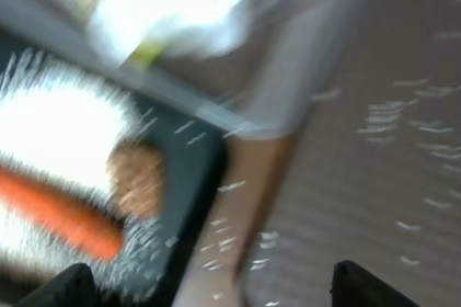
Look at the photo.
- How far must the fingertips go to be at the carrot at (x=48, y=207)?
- 23.6 centimetres
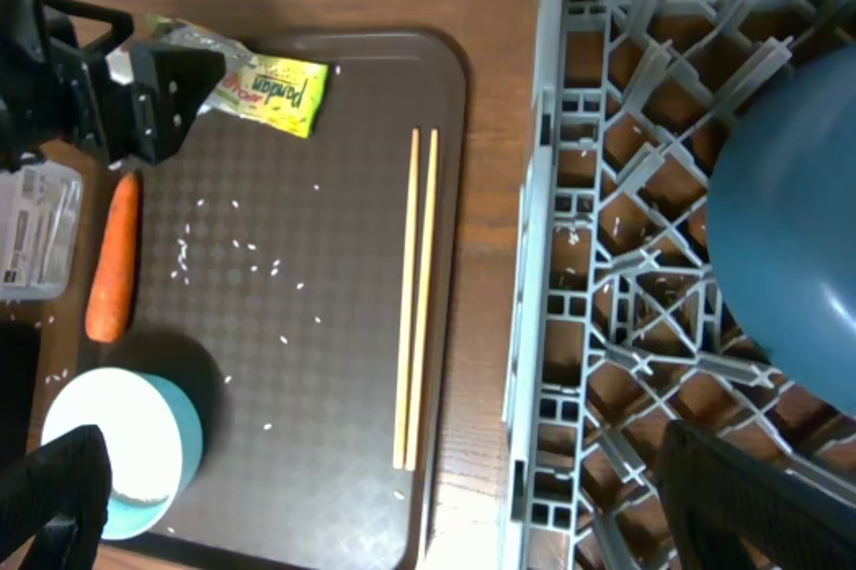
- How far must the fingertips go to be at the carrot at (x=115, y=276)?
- 38.6 centimetres
